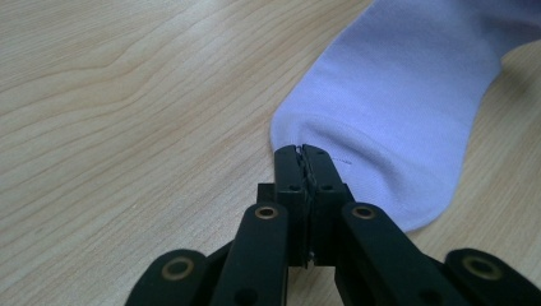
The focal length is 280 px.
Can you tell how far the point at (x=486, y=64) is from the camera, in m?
Roughly 0.152 meters.

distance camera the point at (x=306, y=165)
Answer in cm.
8.7 centimeters or so.

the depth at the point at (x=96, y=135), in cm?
Somewhere near 11.9 centimeters.

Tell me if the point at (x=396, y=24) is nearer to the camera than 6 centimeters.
no

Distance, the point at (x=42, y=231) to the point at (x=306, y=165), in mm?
97 millimeters

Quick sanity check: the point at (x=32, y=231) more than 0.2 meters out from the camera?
no

